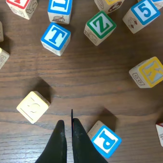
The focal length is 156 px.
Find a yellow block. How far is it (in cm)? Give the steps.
Position in the image: (34, 106)
Opposite edges: (24, 98), (42, 114)
Size in the image = √((42 − 24)² + (114 − 98)²) = 24 px
Actual size ≈ 3.0 cm
Depth = focal length × actual size / size in the image = 156 × 3.0 / 24 = 19.5 cm
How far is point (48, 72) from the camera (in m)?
0.228
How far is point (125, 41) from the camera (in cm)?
23.2
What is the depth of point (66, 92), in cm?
22.5
